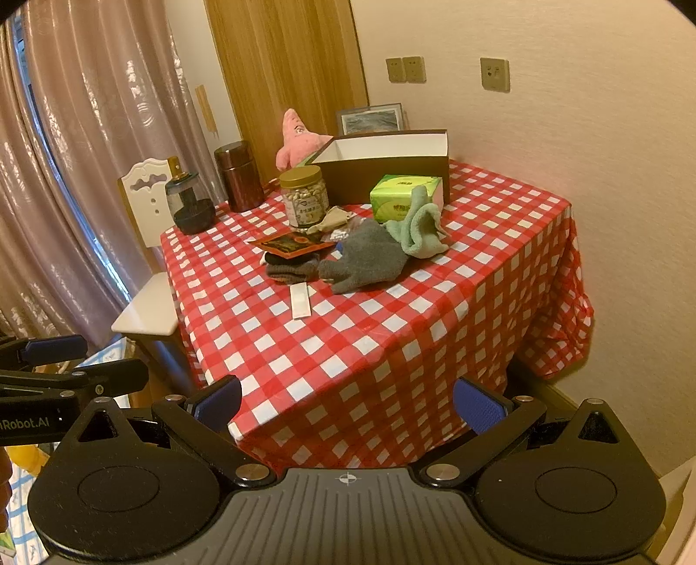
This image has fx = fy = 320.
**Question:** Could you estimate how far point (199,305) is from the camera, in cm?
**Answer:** Looks like 58.6 cm.

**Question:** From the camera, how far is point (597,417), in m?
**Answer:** I'd estimate 0.068 m.

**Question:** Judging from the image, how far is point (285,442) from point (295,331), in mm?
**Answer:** About 168 mm, straight-line.

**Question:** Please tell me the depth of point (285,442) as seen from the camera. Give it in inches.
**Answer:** The depth is 16.3 in.

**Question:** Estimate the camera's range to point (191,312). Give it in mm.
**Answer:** 576 mm or so.

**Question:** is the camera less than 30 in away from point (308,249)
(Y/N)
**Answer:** Y

